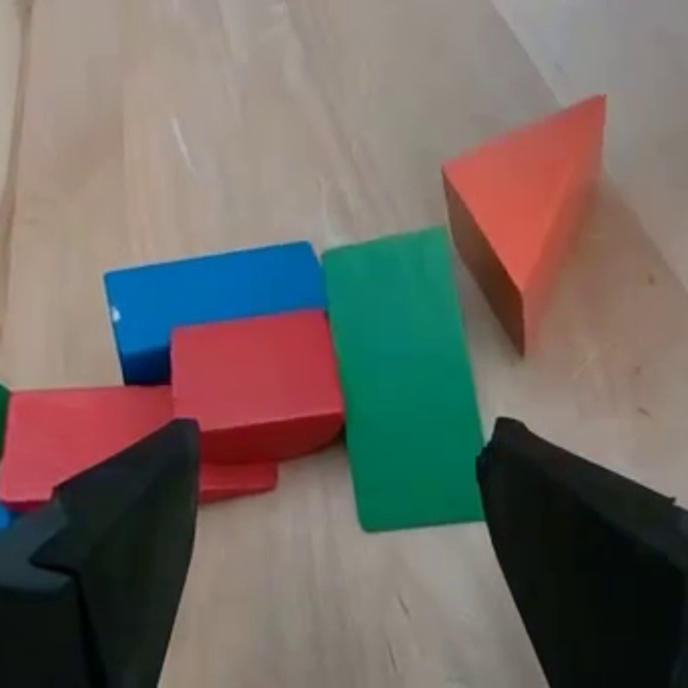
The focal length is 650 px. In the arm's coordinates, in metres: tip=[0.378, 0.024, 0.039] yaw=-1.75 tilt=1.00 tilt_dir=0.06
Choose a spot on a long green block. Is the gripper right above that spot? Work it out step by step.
Long green block: at (404, 376)
Spot straight below the gripper: (400, 517)
Error right in the picture ≈ 0.006 m
Error up in the picture ≈ 0.028 m
Picture right, in the arm's axes = (cos(yaw), sin(yaw)) = (cos(-1.75), sin(-1.75)) = (-0.178, -0.984)
Picture up, in the arm's axes = (-sin(yaw), cos(yaw)) = (0.984, -0.178)
Move = error right · picture right + error up · picture up = 0.006 · (-0.178, -0.984) + 0.028 · (0.984, -0.178) = (0.026, -0.011) m
Target = tip + move = (0.378, 0.024) + (0.026, -0.011) = (0.404, 0.013) m
Distance to move = √(0.026² + (-0.011)²) = 0.028 m
Lined up (within 0.02 m)? 0.028 ≥ 0.02, so no
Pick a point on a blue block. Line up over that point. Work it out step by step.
Blue block: at (213, 287)
Spot straight below the gripper: (400, 517)
Error right in the picture ≈ -0.041 m
Error up in the picture ≈ 0.063 m
Picture right, in the arm's axes = (cos(yaw), sin(yaw)) = (cos(-1.75), sin(-1.75)) = (-0.178, -0.984)
Picture up, in the arm's axes = (-sin(yaw), cos(yaw)) = (0.984, -0.178)
Move = error right · picture right + error up · picture up = -0.041 · (-0.178, -0.984) + 0.063 · (0.984, -0.178) = (0.069, 0.029) m
Target = tip + move = (0.378, 0.024) + (0.069, 0.029) = (0.447, 0.053) m
Distance to move = √(0.069² + 0.029²) = 0.075 m
Lined up already (within 0.02 m)? 0.075 ≥ 0.02, so no
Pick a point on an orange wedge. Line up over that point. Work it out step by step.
Orange wedge: at (524, 207)
Spot straight below the gripper: (400, 517)
Error right in the picture ≈ 0.038 m
Error up in the picture ≈ 0.057 m
Picture right, in the arm's axes = (cos(yaw), sin(yaw)) = (cos(-1.75), sin(-1.75)) = (-0.178, -0.984)
Picture up, in the arm's axes = (-sin(yaw), cos(yaw)) = (0.984, -0.178)
Move = error right · picture right + error up · picture up = 0.038 · (-0.178, -0.984) + 0.057 · (0.984, -0.178) = (0.049, -0.048) m
Target = tip + move = (0.378, 0.024) + (0.049, -0.048) = (0.427, -0.024) m
Distance to move = √(0.049² + (-0.048)²) = 0.069 m
Lined up already (within 0.02 m)? 0.069 ≥ 0.02, so no
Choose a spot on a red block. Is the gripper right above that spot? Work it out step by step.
Red block: at (253, 382)
Spot straight below the gripper: (400, 517)
Error right in the picture ≈ -0.026 m
Error up in the picture ≈ 0.028 m
Picture right, in the arm's axes = (cos(yaw), sin(yaw)) = (cos(-1.75), sin(-1.75)) = (-0.178, -0.984)
Picture up, in the arm's axes = (-sin(yaw), cos(yaw)) = (0.984, -0.178)
Move = error right · picture right + error up · picture up = -0.026 · (-0.178, -0.984) + 0.028 · (0.984, -0.178) = (0.032, 0.021) m
Target = tip + move = (0.378, 0.024) + (0.032, 0.021) = (0.410, 0.045) m
Distance to move = √(0.032² + 0.021²) = 0.038 m
Lined up (within 0.02 m)? 0.038 ≥ 0.02, so no
